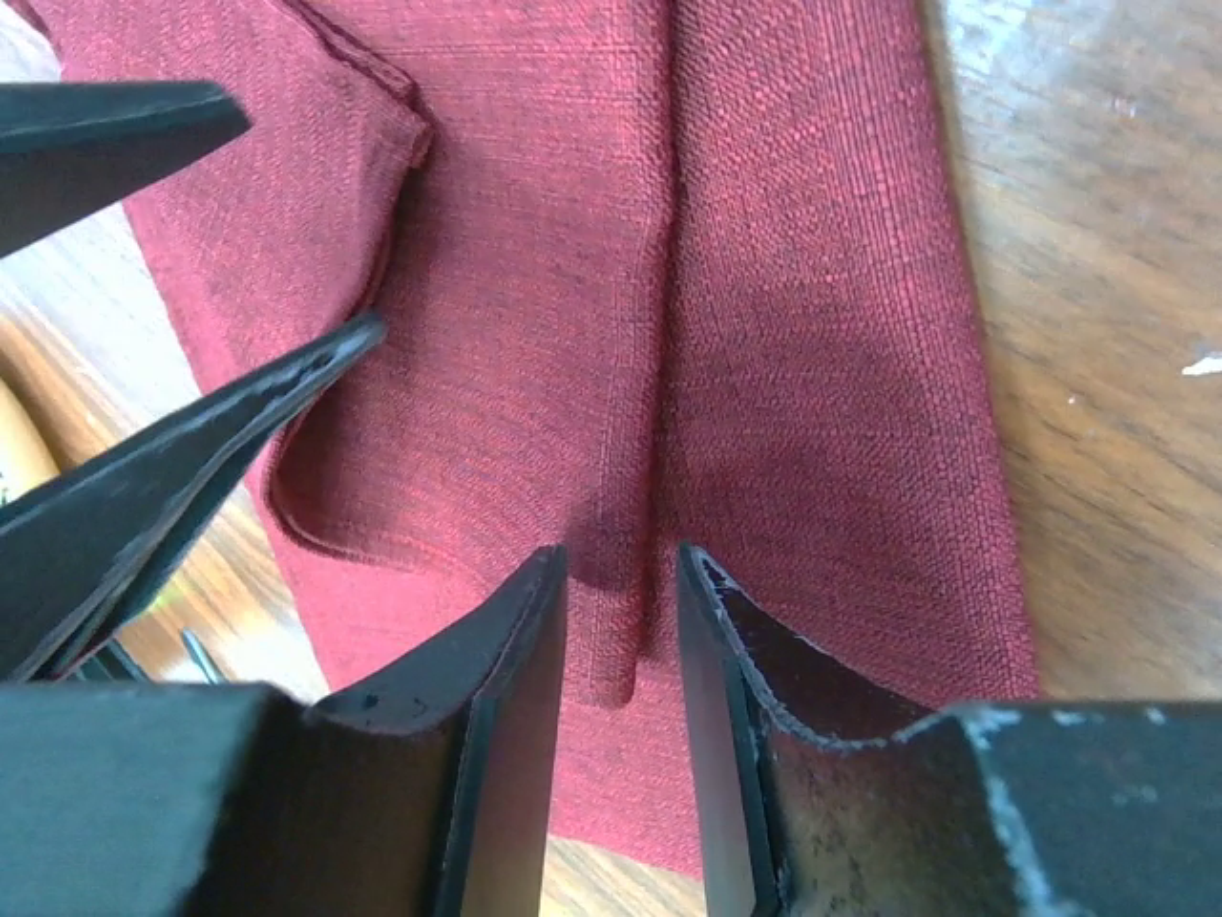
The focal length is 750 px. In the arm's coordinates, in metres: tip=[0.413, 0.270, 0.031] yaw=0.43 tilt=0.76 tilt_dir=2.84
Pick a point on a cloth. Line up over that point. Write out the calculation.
Cloth: at (663, 268)
Where the gripper would land: (628, 554)
Error right in the image: about 0.005 m
Error up in the image: about 0.056 m
Image right, in the arm's axes = (cos(yaw), sin(yaw)) = (cos(0.43), sin(0.43)) = (0.909, 0.417)
Image up, in the arm's axes = (-sin(yaw), cos(yaw)) = (-0.417, 0.909)
Move = error right * image right + error up * image up = 0.005 * (0.909, 0.417) + 0.056 * (-0.417, 0.909) = (-0.019, 0.053) m
Target = tip + move = (0.413, 0.270) + (-0.019, 0.053) = (0.394, 0.323) m
Length of the move = sqrt((-0.019)^2 + 0.053^2) = 0.056 m
Lined up before moving (within 0.02 m)? 0.056 >= 0.02, so no
